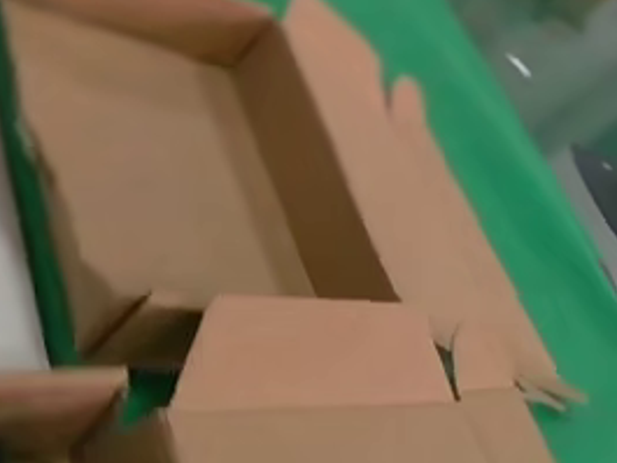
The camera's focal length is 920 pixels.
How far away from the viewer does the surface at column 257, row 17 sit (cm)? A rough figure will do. 60 cm.
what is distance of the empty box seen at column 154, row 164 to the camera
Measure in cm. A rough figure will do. 51 cm.
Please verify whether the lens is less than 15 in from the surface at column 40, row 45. No.
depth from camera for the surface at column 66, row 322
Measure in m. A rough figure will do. 0.39 m.
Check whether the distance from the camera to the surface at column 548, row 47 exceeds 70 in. Yes.
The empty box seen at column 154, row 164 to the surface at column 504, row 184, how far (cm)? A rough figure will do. 40 cm.
